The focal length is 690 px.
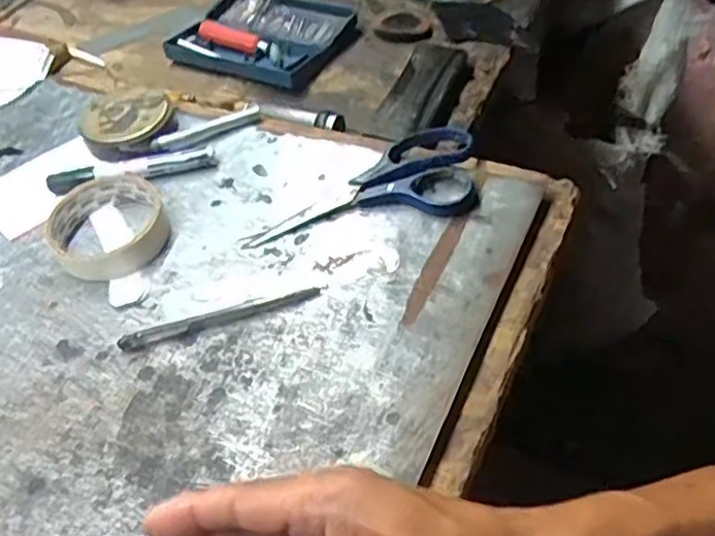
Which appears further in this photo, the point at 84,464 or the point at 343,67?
the point at 343,67

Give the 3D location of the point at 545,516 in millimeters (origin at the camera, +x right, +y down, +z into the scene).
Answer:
(79, 105, 288)

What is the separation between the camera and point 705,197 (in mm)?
1704

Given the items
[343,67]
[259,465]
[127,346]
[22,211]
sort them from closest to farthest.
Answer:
1. [259,465]
2. [127,346]
3. [22,211]
4. [343,67]

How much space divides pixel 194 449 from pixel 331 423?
8.0 cm

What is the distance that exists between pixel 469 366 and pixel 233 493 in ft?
0.575

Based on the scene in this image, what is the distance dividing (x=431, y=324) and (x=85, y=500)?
22.2 centimetres

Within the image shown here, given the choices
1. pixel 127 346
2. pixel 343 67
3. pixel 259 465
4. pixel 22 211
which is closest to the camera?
pixel 259 465

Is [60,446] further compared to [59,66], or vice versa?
[59,66]

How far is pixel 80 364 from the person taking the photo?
443mm

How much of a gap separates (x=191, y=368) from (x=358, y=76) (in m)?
0.351

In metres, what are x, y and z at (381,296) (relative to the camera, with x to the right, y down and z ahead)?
(0.015, 0.018, 0.447)

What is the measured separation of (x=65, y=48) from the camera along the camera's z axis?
71.5 cm

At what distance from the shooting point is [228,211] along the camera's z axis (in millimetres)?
520

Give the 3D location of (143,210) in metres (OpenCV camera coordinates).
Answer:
(-0.162, -0.043, 0.526)

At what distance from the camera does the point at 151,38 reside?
0.743 metres

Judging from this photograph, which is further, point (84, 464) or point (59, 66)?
point (59, 66)

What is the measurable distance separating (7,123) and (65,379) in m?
0.305

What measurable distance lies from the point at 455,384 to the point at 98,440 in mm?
212

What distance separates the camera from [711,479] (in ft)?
1.057

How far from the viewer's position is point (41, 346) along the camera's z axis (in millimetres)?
456

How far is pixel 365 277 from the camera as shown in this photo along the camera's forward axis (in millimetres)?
457

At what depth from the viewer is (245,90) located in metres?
0.654
